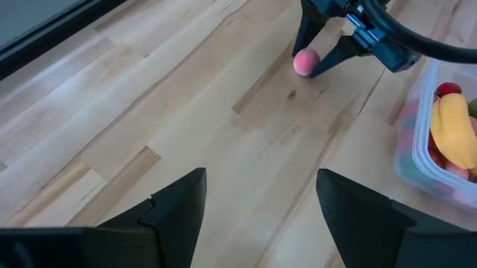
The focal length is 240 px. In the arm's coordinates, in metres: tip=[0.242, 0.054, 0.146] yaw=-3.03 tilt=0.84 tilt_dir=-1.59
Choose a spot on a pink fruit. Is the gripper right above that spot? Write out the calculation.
Pink fruit: pixel (305, 61)
Where the gripper would land: (230, 224)
Gap right in the picture ≈ 0.089 m
Gap up in the picture ≈ 0.194 m
Picture right, in the arm's axes = (cos(yaw), sin(yaw)) = (cos(-3.03), sin(-3.03)) = (-0.994, -0.111)
Picture up, in the arm's axes = (-sin(yaw), cos(yaw)) = (0.111, -0.994)
Move = gap right × picture right + gap up × picture up = 0.089 × (-0.994, -0.111) + 0.194 × (0.111, -0.994) = (-0.067, -0.203) m
Target = tip + move = (0.242, 0.054) + (-0.067, -0.203) = (0.175, -0.149) m
Distance to move = √((-0.067)² + (-0.203)²) = 0.214 m
Lined up (within 0.02 m)? 0.214 ≥ 0.02, so no
